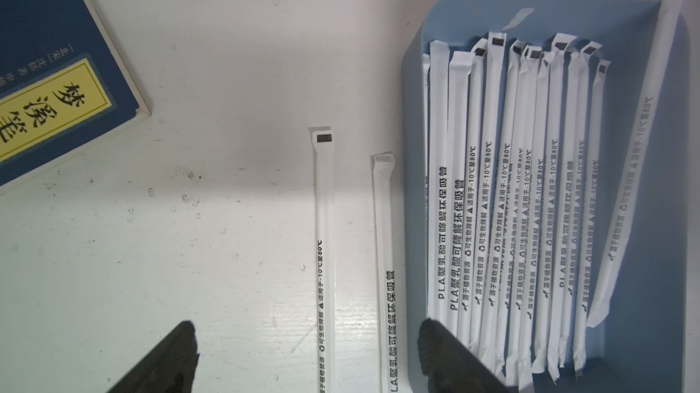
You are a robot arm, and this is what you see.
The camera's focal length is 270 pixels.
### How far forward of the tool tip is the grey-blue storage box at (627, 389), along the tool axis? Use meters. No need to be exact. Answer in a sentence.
In the gripper's forward direction, the gap from the tips to the grey-blue storage box at (627, 389) measures 0.05 meters.

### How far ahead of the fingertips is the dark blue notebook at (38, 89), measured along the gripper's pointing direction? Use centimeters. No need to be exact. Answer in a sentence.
The approach depth from the fingertips to the dark blue notebook at (38, 89) is about 10 centimeters.

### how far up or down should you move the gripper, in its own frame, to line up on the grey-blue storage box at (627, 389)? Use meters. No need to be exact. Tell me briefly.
Go 0.13 meters down.

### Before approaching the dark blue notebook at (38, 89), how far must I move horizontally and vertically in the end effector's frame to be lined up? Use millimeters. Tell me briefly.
Shift 165 millimeters to the left and 64 millimeters up.

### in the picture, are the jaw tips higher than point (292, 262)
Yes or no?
No.

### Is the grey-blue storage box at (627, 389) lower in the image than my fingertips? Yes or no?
Yes.

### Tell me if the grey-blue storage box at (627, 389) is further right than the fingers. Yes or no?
Yes

